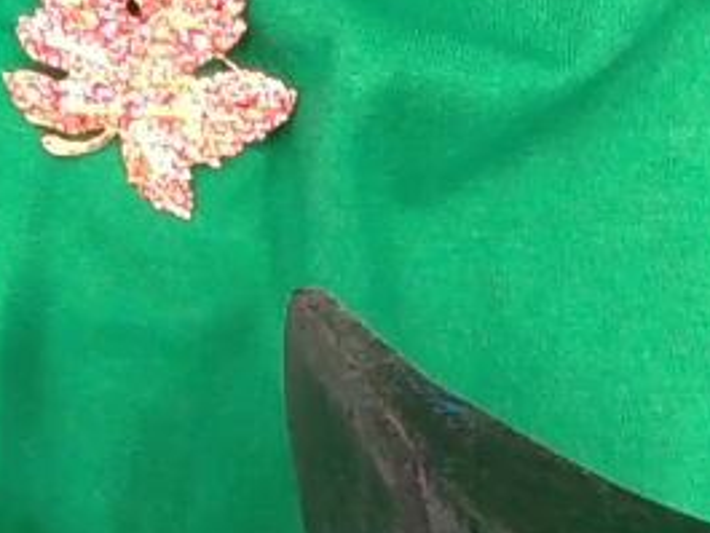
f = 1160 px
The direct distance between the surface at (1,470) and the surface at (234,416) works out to 0.036 meters.
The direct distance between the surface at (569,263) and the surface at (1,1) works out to 0.092 meters.
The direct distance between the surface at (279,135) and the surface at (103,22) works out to 0.031 meters.
